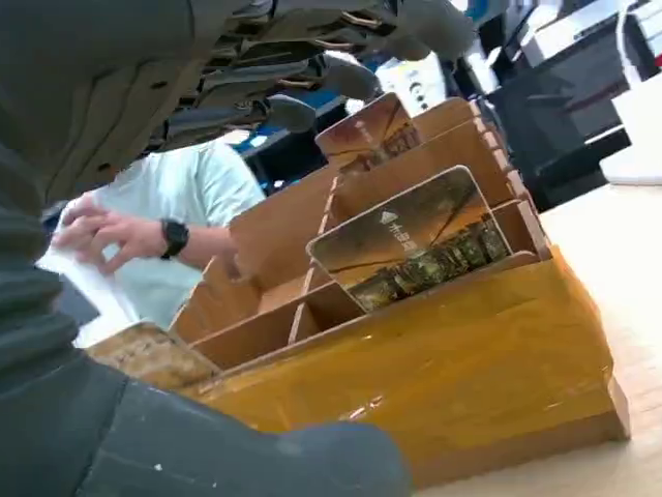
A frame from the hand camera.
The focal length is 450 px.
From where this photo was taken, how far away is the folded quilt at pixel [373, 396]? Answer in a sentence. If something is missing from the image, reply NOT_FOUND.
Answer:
NOT_FOUND
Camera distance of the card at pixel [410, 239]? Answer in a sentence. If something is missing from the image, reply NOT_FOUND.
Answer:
It's about 5.3 inches away.
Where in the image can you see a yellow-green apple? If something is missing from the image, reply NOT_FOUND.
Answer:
NOT_FOUND
